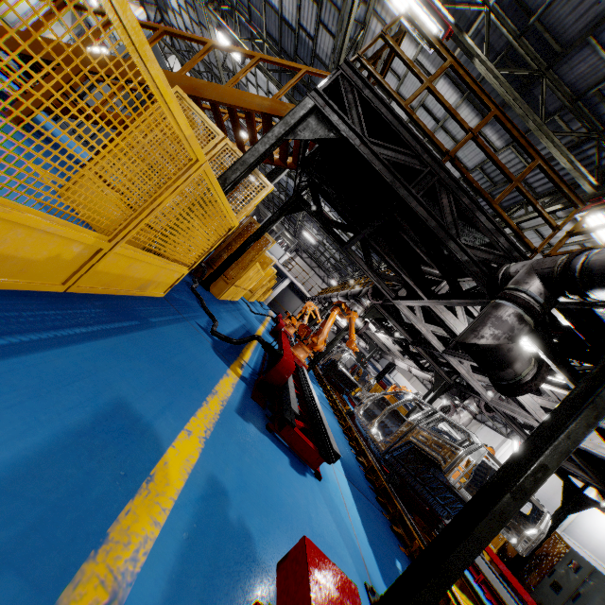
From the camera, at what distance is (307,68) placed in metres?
5.84

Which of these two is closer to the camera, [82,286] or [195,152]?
[195,152]

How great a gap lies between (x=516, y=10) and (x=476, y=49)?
1.04m

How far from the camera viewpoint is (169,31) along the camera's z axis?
5.64 metres

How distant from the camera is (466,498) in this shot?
4668mm

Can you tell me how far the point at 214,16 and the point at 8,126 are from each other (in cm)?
1340

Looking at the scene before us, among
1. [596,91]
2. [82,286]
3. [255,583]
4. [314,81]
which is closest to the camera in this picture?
[255,583]

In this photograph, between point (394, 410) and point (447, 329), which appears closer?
point (394, 410)

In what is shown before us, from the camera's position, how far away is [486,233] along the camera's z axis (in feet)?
14.5

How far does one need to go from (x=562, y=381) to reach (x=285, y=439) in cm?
478

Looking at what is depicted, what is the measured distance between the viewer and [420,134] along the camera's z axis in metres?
11.1

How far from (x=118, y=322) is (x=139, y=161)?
4.66ft

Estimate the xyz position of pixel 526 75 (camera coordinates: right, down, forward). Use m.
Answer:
(5.38, -5.47, 7.28)

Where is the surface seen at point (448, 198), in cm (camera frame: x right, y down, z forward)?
(211, -150, 438)

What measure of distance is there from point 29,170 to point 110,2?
13.5ft

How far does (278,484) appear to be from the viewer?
2646 mm

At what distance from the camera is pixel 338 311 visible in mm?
8281

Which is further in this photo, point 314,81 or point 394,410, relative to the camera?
point 314,81

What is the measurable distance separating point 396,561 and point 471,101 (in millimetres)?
10876

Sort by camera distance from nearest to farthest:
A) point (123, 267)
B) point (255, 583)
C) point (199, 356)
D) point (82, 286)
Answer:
point (255, 583), point (82, 286), point (123, 267), point (199, 356)

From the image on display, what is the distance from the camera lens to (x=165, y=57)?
23.2m

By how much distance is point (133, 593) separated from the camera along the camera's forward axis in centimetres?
110

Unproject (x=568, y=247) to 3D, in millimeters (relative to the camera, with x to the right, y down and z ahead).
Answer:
(8749, -1818, 9945)
